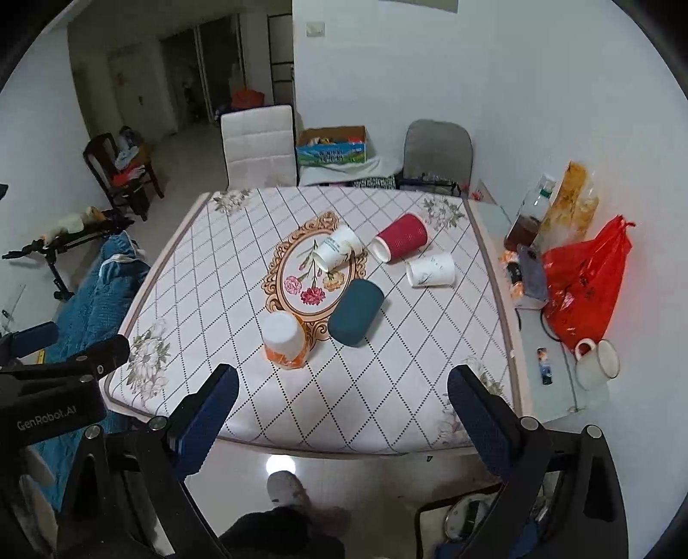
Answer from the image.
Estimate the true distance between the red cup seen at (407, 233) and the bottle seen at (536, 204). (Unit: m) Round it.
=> 0.37 m
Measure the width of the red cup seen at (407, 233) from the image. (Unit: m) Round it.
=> 0.08 m
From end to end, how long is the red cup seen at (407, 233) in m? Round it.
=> 0.14 m
